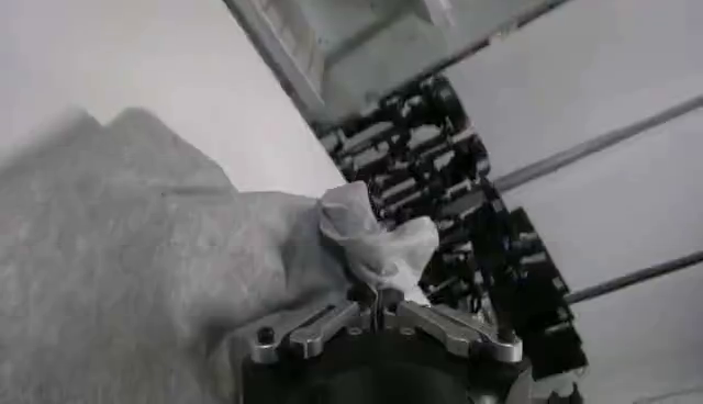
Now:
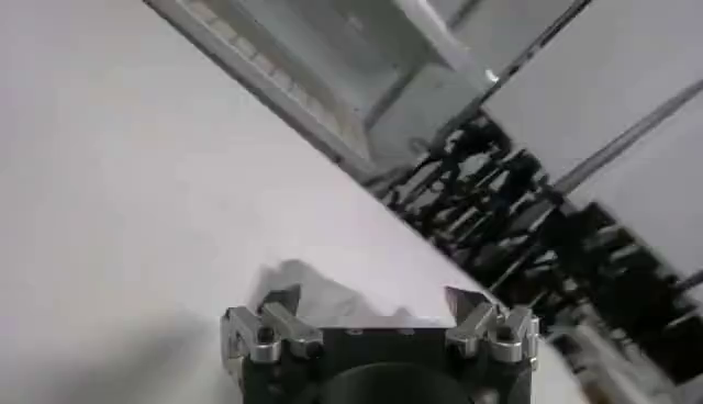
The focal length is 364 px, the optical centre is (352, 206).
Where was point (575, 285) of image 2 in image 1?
[481, 279]
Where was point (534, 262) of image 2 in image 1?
[453, 250]
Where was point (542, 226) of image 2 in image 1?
[470, 216]
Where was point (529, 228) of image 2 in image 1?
[459, 216]
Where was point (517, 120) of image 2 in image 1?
[478, 108]
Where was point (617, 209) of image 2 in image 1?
[536, 221]
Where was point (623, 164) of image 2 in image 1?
[556, 179]
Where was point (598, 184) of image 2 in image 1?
[528, 193]
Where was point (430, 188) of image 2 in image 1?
[375, 146]
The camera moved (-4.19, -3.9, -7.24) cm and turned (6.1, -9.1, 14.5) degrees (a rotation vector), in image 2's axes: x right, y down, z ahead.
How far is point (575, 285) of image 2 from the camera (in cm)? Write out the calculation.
In image 1: (481, 279)
Lens distortion: small
Without the rotation = (481, 279) rotated by (-6.1, 9.1, -14.5) degrees = (576, 281)
Shift in y = 281 - 285 = -4 px, too small to triangulate
Estimated depth ≈ 149.9 cm
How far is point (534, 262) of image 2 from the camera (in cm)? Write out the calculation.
In image 1: (453, 250)
Lens distortion: small
Without the rotation = (453, 250) rotated by (-6.1, 9.1, -14.5) degrees = (534, 257)
Shift in y = 257 - 262 = -5 px, too small to triangulate
Estimated depth ≈ 154.5 cm
